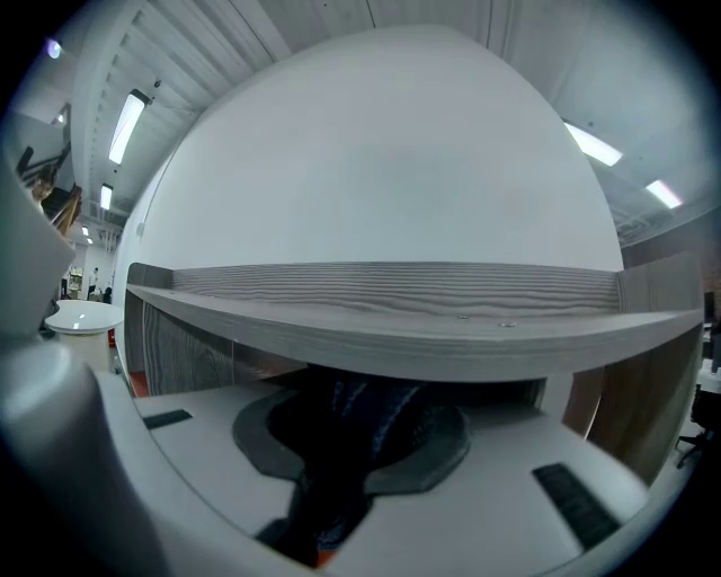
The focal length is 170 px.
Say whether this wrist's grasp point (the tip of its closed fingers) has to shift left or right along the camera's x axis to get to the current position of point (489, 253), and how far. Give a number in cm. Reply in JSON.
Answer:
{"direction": "right", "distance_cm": 15.1}

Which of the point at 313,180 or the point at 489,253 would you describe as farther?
the point at 313,180

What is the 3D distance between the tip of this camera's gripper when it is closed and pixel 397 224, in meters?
0.16

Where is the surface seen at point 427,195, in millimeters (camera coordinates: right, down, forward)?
(85, -108, 186)

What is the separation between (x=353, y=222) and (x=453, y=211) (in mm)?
122

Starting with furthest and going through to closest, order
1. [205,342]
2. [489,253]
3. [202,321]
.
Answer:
[205,342], [489,253], [202,321]

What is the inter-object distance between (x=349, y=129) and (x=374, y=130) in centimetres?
4.7

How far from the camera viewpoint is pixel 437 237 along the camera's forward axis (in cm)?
17.7

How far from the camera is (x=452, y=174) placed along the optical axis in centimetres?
18.1

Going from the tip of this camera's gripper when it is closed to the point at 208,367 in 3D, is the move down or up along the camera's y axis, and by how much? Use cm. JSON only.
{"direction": "down", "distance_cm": 6.9}

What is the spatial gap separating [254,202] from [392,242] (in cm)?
26.5

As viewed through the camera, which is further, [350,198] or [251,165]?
[251,165]

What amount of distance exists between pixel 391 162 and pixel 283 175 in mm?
188

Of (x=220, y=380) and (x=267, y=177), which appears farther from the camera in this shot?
(x=267, y=177)

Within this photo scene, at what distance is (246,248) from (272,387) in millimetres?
263

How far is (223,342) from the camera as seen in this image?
0.707 feet

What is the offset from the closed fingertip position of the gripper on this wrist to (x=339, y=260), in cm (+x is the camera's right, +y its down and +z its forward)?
(-1.5, -8.1, 9.6)

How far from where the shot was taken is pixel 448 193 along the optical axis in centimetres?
18.0

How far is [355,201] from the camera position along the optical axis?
0.690 feet

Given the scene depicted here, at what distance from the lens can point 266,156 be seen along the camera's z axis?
28.7 centimetres

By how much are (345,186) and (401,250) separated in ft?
0.40

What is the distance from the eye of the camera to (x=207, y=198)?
337mm

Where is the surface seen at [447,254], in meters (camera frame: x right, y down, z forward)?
(0.097, -0.032, 0.171)

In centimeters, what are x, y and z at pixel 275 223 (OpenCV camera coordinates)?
(-12.9, -9.4, 24.3)

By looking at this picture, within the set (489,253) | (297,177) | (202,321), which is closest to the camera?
(202,321)

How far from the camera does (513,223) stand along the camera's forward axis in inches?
6.08

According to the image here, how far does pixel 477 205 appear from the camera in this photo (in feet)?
0.55
